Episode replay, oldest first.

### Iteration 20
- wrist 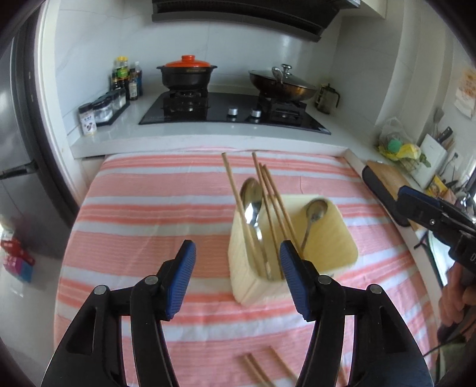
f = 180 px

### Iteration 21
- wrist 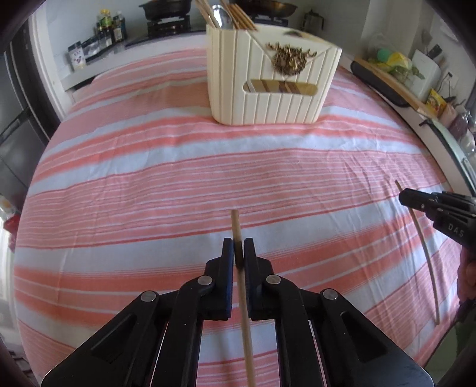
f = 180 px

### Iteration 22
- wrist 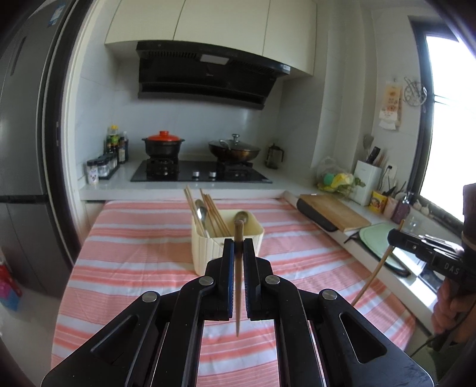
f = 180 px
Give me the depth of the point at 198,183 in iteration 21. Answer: 0.173 m
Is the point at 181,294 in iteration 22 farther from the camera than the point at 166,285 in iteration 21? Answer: Nope
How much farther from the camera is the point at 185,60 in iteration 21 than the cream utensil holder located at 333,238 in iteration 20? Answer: 0.119 m
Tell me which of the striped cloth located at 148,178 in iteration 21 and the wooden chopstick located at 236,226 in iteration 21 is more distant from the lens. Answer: The striped cloth
